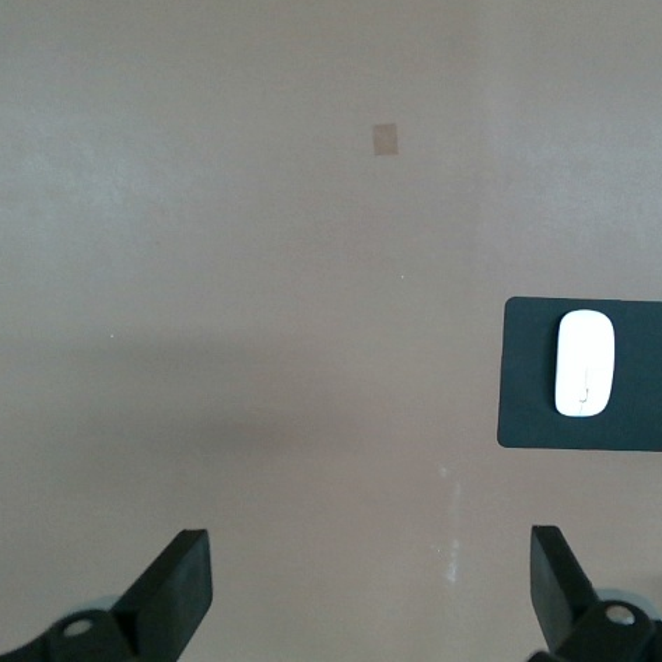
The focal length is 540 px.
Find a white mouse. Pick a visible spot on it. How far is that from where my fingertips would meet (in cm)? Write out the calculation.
Where the fingertips would meet: pixel (373, 537), depth ≈ 16.4 cm
White mouse: pixel (585, 360), depth ≈ 55.2 cm
Forward = object depth - fingertip depth = 55.2 - 16.4 = 38.8 cm
Right of the fingertips ≈ 19.2 cm
Down from the fingertips ≈ -3.4 cm
Distance = √(forward² + right² + down²) = √(38.8² + 19.2² + (-3.4)²) = 43.4 cm
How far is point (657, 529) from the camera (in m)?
0.598
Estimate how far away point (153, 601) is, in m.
0.116
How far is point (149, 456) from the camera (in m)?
0.582
